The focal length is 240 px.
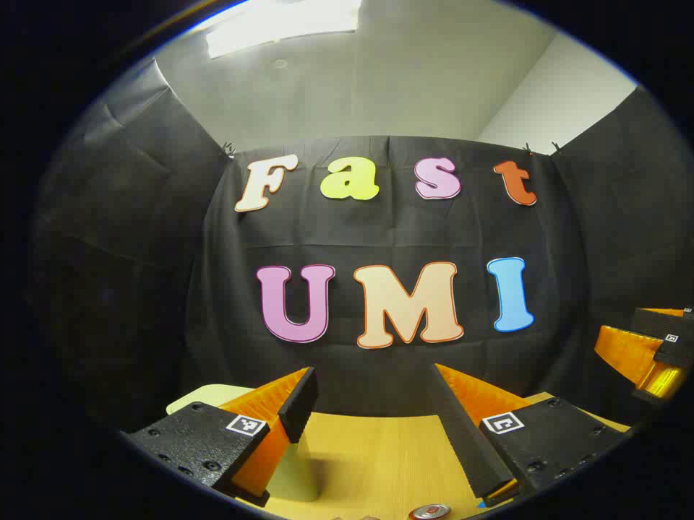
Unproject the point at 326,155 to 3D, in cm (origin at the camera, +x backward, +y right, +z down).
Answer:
(-90.8, -10.0, -51.3)

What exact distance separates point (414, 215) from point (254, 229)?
2.018 feet

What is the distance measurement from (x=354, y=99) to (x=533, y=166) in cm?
160.8

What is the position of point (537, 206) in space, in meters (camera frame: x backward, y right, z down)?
(-0.675, 0.759, -0.255)

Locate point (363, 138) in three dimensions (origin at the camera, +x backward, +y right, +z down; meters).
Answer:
(-0.914, 0.058, -0.629)

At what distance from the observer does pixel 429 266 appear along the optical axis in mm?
718

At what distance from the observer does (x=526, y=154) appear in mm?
762

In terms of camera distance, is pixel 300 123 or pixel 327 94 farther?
pixel 300 123

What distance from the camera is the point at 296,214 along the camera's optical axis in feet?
2.773

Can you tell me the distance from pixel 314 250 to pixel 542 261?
0.831 metres

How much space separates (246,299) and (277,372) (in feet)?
1.062

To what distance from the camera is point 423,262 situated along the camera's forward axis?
72.8 centimetres

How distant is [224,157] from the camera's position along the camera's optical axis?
3.046 ft

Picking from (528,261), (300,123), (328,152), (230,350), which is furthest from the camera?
(300,123)

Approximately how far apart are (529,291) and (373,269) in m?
0.561

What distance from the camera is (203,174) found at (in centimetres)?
81.2

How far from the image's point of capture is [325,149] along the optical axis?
918 mm

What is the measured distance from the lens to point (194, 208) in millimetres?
796

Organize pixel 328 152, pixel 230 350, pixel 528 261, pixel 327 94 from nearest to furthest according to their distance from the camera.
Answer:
pixel 528 261
pixel 230 350
pixel 328 152
pixel 327 94

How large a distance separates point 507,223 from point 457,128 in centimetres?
181.8

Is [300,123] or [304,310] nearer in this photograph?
[304,310]

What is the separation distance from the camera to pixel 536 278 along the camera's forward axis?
0.606 meters

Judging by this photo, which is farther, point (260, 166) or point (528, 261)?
point (260, 166)
